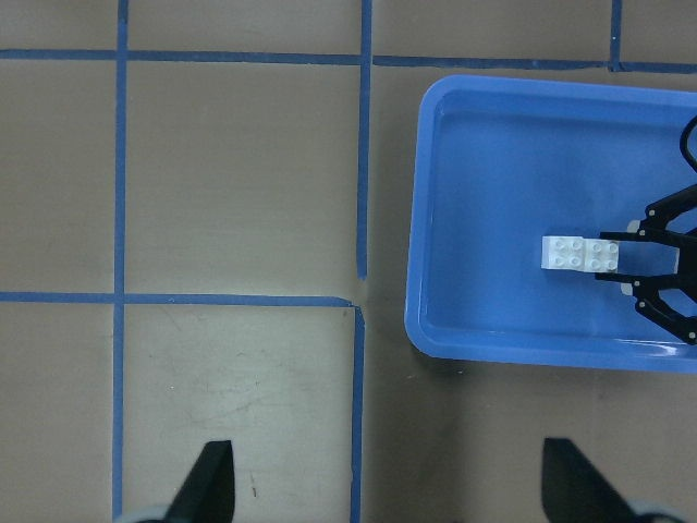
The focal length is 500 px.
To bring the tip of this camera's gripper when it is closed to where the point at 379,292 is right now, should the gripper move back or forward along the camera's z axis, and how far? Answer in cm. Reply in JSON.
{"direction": "forward", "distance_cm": 34.5}

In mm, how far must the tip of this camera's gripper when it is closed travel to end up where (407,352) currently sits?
350

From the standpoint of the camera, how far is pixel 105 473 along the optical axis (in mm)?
509

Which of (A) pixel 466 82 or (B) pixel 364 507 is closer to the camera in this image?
(A) pixel 466 82

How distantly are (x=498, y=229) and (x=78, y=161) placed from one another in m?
0.422

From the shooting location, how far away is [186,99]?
19.67 inches

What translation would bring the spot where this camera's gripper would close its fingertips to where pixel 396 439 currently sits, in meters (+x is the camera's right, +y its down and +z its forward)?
(0.034, 0.120, 0.348)

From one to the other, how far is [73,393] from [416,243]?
0.373m

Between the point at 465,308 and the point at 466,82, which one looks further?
the point at 465,308

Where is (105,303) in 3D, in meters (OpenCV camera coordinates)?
(-0.246, 0.040, 0.505)

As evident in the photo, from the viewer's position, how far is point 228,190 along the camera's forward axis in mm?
502

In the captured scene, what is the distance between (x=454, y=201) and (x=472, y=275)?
2.98 inches

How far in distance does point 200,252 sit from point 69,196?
0.466 ft

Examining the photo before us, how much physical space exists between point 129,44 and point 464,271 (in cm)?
40.2

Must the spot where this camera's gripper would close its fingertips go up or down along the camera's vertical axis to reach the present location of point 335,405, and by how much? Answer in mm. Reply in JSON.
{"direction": "down", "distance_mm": 85}

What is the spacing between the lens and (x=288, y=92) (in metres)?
0.500

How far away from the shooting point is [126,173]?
0.502m

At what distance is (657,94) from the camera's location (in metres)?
0.467

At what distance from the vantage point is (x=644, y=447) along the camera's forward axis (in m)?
0.508

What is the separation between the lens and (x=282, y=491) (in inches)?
20.06

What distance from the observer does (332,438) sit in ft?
1.668

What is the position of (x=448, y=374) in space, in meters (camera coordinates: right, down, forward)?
(0.097, 0.111, 0.507)

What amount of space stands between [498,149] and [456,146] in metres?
0.041

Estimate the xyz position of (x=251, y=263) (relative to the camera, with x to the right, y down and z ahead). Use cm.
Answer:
(-10.0, -0.1, 50.4)
